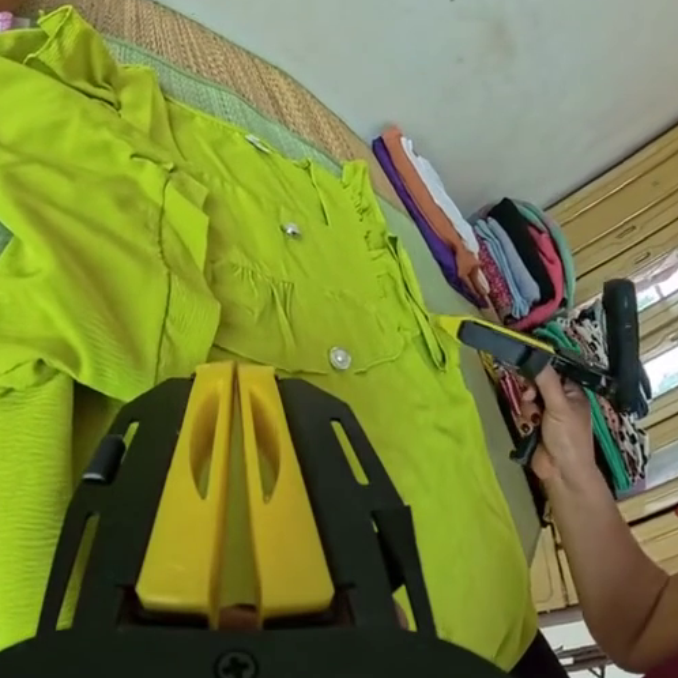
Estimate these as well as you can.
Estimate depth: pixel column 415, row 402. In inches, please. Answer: 21.7
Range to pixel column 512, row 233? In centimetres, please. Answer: 178.4
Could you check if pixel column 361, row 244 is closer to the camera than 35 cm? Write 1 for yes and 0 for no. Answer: 0
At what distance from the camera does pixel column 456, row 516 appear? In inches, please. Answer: 19.9
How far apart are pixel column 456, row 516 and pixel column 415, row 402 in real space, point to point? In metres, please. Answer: 0.174
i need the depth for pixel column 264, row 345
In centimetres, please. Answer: 33.2
